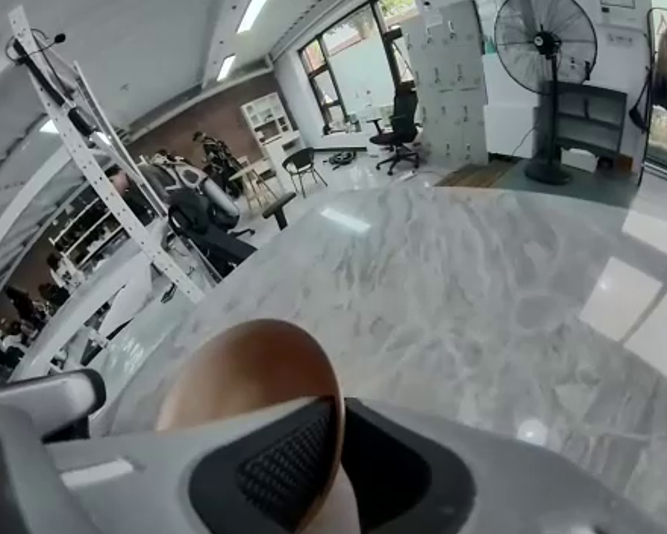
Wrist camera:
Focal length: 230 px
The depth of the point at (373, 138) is 306 centimetres.
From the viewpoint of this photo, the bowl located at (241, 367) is 12 centimetres away.
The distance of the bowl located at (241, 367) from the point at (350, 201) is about 27 centimetres.
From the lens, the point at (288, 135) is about 527 centimetres away.
